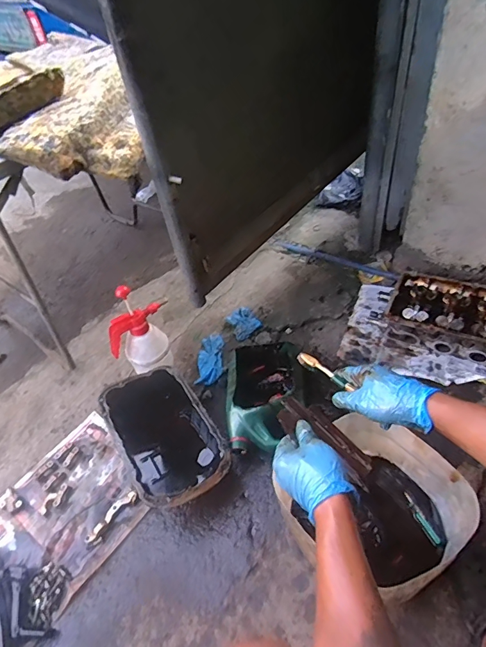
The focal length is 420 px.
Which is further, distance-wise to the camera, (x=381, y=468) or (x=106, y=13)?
(x=381, y=468)

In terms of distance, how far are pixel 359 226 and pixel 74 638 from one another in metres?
1.350

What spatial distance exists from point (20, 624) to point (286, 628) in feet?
1.679

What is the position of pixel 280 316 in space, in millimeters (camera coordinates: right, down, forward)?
(118, -23, 1319)

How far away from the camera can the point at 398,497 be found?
856 mm

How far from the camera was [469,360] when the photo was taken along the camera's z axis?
1.050 meters

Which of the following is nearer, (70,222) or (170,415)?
(170,415)

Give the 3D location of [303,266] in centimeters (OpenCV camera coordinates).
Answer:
(20.7, -19.6, 142.7)

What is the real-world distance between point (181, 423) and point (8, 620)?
0.498 meters

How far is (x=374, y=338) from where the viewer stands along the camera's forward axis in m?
1.191

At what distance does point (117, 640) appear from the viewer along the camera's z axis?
2.568 ft

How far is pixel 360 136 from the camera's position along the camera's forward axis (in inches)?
47.68

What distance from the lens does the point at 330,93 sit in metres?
1.181

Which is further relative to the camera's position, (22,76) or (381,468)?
(22,76)

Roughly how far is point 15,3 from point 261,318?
1554mm

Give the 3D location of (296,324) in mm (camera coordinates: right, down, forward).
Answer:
(167, 3, 1299)

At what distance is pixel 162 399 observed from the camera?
40.85 inches

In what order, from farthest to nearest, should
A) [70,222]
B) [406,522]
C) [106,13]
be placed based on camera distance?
[70,222], [406,522], [106,13]

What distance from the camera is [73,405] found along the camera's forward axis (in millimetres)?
1147

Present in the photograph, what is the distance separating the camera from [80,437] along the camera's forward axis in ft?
3.555

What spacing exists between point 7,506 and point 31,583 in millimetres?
197

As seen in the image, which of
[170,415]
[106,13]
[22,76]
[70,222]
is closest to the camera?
[106,13]

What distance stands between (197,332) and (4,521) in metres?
0.677
